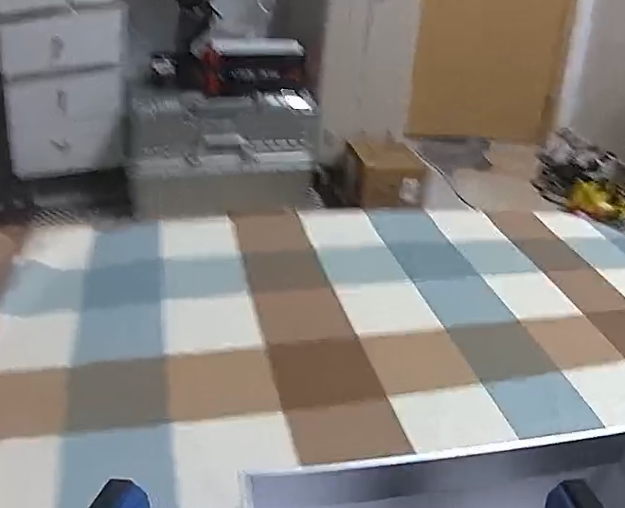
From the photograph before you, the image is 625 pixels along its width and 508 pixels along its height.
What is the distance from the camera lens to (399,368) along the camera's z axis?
0.364 meters

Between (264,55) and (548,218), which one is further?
(264,55)

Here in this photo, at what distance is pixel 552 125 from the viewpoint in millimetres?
2404

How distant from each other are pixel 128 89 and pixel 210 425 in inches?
56.32

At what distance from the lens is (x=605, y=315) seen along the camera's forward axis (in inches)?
17.18

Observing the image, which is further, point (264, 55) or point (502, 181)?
point (502, 181)

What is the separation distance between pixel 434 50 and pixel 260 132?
107.7 cm

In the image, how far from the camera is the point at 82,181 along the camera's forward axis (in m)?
1.652

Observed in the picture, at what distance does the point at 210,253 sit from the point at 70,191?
4.421 feet

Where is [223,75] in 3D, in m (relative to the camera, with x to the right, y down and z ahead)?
(-0.217, -0.434, 1.357)

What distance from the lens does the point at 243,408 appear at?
0.323m

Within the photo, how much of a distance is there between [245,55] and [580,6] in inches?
64.49

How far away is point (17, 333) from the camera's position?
37.1 centimetres

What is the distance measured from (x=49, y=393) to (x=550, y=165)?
6.355 feet

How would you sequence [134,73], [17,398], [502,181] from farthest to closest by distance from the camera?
[502,181] > [134,73] > [17,398]

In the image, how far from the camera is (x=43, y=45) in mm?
1393

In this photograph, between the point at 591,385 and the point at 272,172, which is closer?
the point at 591,385

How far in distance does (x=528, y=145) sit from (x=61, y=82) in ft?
6.307

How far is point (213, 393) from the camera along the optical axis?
333 mm

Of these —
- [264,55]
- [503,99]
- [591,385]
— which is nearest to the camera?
[591,385]

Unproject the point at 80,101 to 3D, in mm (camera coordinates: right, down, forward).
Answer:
(-646, -439, 1506)

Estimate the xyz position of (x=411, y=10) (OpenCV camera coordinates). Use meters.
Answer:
(0.271, -0.705, 1.560)

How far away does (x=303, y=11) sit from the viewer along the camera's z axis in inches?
67.22
